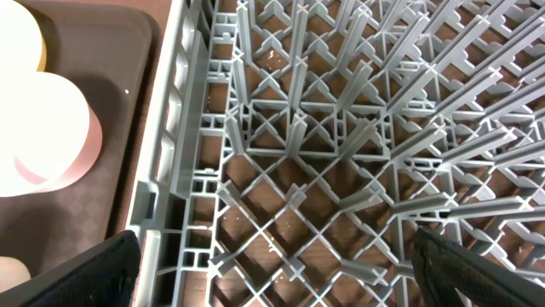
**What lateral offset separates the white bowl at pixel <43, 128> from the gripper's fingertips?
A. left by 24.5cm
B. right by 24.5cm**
A.

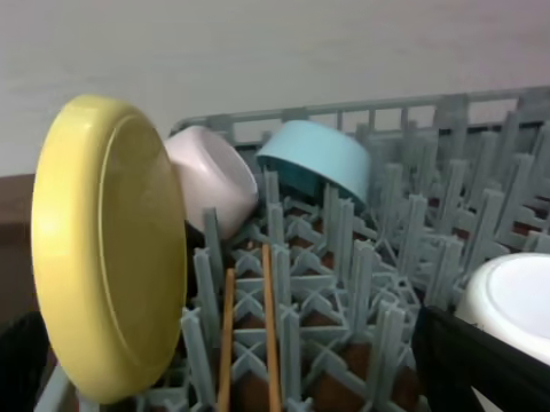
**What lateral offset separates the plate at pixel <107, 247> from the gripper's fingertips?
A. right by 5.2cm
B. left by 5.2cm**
B.

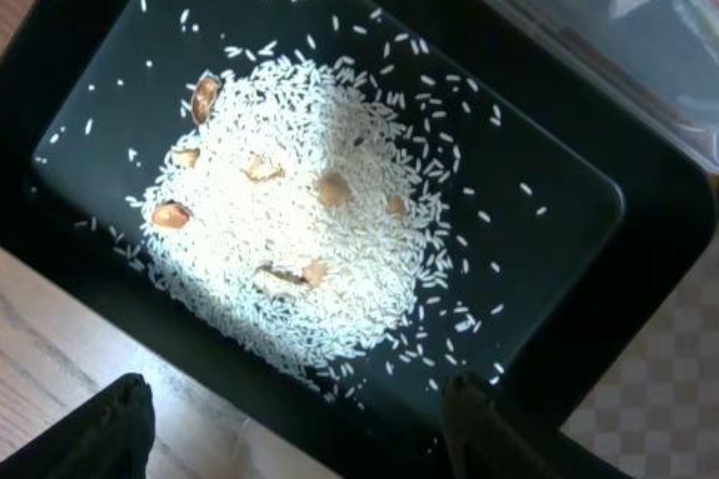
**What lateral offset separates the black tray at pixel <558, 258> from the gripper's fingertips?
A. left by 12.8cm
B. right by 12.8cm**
B.

